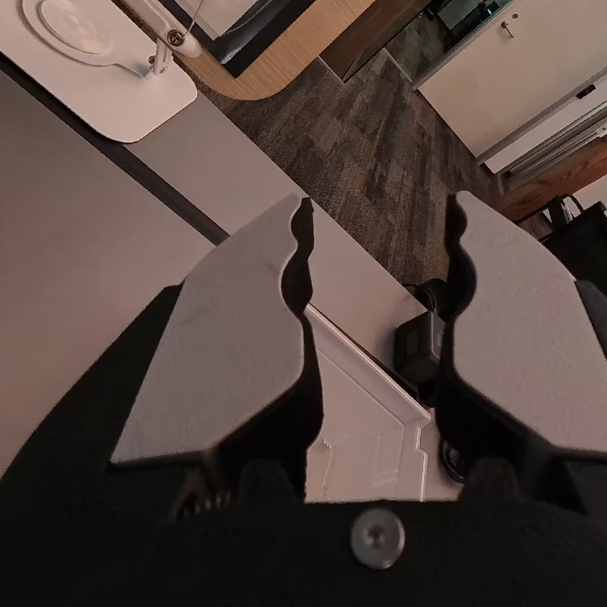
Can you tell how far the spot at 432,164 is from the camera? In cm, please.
306.1 centimetres
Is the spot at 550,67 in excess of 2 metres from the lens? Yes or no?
yes
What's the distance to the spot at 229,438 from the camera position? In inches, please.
2.8 inches
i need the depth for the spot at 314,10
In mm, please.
322 millimetres
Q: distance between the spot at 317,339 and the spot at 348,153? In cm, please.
207.7 centimetres
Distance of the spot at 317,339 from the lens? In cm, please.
38.0 centimetres
